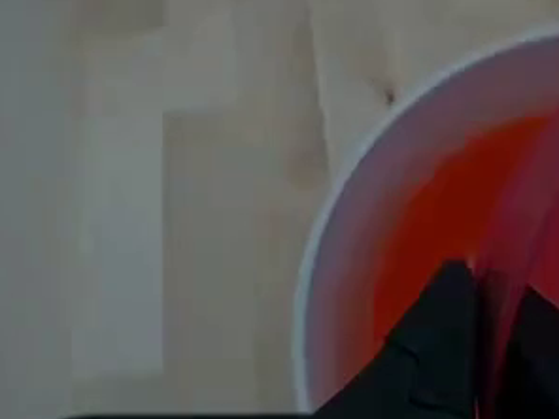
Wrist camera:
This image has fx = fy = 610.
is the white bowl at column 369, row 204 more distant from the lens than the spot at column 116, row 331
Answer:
No.
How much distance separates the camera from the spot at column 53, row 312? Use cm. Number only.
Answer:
32.0
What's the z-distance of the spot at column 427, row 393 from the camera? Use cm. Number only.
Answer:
6.1
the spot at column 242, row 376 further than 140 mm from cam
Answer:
Yes.
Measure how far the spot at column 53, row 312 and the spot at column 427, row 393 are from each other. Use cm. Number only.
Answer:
28.7
